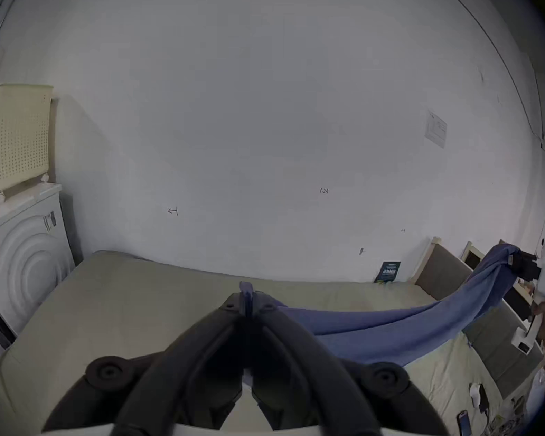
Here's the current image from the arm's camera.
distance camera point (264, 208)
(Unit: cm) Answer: 84.0
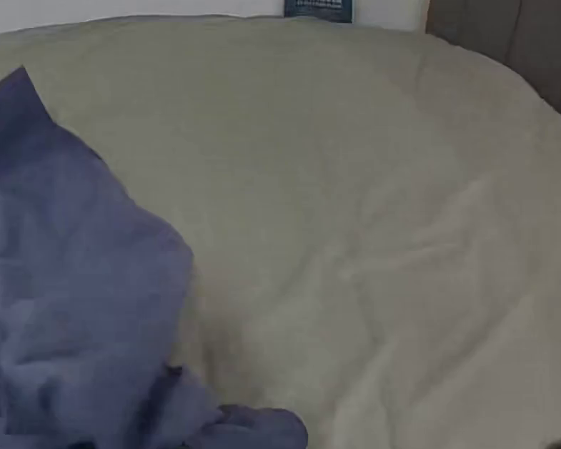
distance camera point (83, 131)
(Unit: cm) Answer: 38.3
